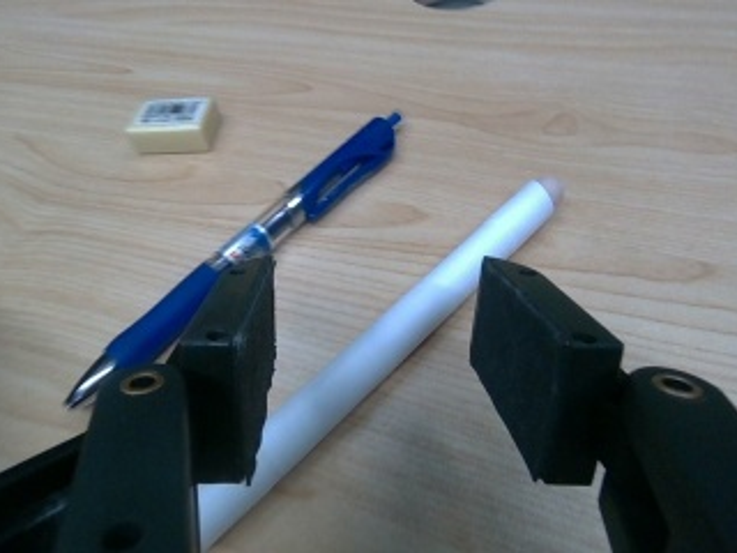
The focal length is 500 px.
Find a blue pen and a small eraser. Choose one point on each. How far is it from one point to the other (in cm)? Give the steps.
Blue pen: pixel (362, 155), depth ≈ 17.7 cm
Small eraser: pixel (173, 127), depth ≈ 19.6 cm
Offset across the image ≈ 7.4 cm
Depth offset = 19.6 - 17.7 = 1.9 cm
Distance = √(offset across the image² + depth offset²) = √(7.4² + 1.9²) = 7.6 cm
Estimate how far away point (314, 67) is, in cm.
23.2
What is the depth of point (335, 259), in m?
0.16
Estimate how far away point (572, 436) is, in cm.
7.4
